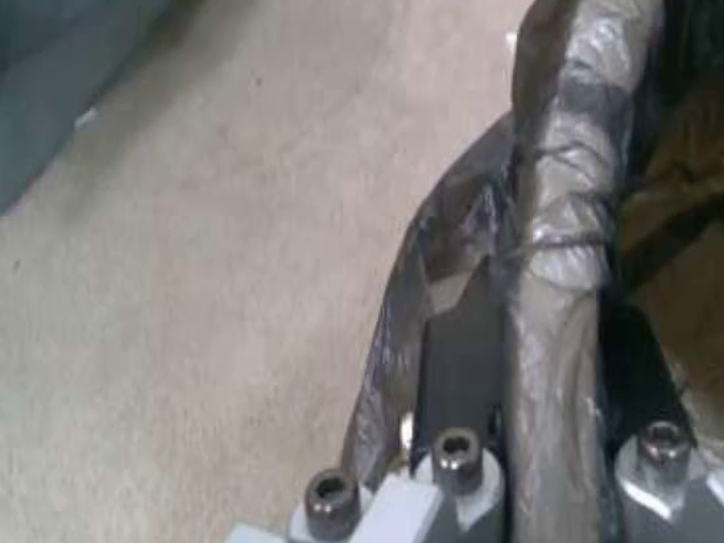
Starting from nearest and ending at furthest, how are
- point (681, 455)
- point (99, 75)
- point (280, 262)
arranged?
point (681, 455) → point (280, 262) → point (99, 75)

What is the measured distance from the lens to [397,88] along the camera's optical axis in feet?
2.37

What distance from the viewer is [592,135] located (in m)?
0.11

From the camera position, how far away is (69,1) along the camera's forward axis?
0.60 metres

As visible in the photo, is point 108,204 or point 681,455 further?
point 108,204

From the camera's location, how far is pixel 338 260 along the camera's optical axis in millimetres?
624

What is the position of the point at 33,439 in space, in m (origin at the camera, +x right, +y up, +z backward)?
(-0.269, -0.105, -0.580)

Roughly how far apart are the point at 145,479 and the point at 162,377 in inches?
2.83

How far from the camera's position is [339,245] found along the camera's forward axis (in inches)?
24.85

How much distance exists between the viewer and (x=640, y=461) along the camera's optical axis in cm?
9.4

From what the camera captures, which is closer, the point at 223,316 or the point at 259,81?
the point at 223,316

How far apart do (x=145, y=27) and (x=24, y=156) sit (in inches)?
7.28

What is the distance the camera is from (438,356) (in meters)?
0.12

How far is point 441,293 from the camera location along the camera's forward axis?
0.16 metres

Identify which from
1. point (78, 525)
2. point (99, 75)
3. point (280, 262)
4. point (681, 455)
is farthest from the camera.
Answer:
point (99, 75)

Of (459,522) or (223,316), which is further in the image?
(223,316)

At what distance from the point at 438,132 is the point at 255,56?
0.24 metres

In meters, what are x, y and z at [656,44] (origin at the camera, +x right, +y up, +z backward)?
(0.060, 0.035, -0.125)

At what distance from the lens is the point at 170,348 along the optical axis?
60.8cm

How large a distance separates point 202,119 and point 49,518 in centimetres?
34.5

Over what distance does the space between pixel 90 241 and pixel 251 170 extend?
0.16 metres

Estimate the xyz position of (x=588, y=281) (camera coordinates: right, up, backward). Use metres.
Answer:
(0.037, -0.001, -0.101)

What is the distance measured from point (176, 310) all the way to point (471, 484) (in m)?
0.56
